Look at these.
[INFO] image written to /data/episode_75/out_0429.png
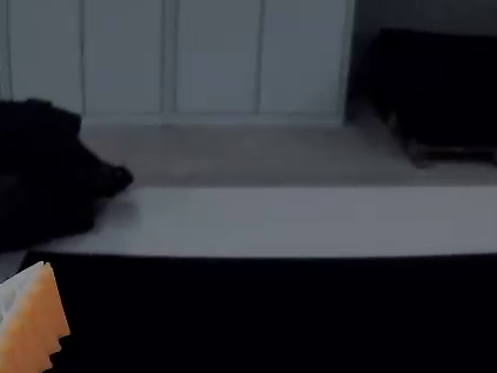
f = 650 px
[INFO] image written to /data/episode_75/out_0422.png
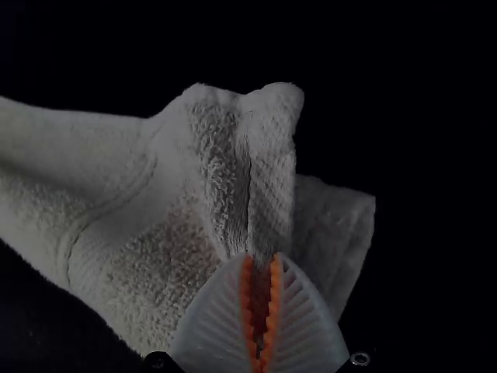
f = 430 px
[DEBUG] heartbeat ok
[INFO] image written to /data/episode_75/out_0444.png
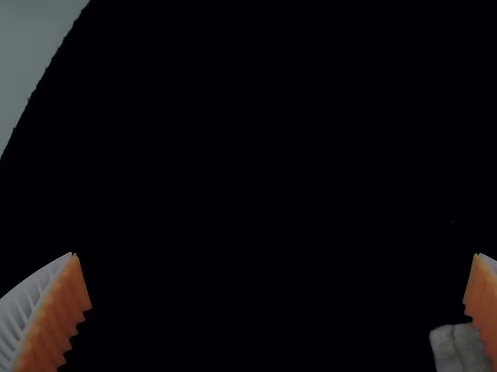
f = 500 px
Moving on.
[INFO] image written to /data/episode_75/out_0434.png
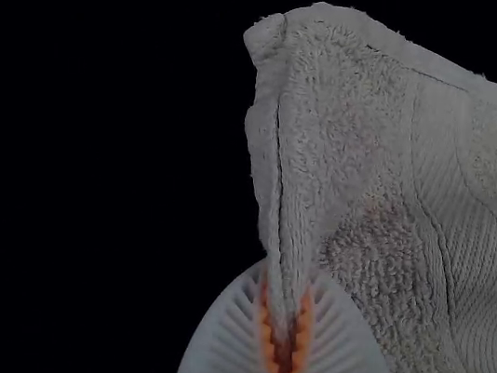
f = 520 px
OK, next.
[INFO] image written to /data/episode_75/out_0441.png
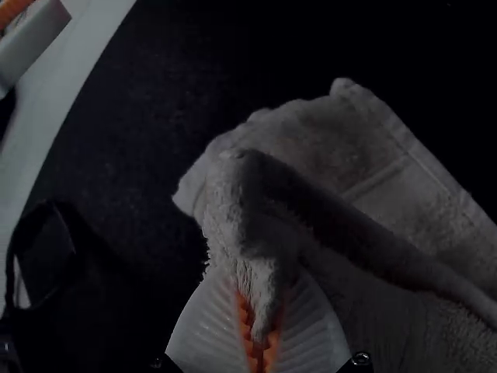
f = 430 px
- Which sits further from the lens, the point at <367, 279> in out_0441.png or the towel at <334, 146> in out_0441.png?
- the towel at <334, 146> in out_0441.png
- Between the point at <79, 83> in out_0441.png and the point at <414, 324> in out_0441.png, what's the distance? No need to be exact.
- 0.5 m
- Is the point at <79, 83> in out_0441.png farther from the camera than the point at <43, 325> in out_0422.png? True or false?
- true
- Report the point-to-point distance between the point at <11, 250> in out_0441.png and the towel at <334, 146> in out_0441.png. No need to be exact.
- 0.5 m
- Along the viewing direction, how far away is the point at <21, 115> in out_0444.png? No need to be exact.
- 0.4 m
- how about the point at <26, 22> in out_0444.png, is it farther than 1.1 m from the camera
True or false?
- false
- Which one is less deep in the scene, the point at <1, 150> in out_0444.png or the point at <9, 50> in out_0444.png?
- the point at <1, 150> in out_0444.png
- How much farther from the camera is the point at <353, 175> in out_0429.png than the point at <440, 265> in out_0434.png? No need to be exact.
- 3.0 m
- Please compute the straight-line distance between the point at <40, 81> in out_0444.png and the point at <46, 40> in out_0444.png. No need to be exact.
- 0.1 m
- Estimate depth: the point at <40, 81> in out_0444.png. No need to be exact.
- 0.4 m
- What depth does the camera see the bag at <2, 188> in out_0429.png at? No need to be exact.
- 0.8 m
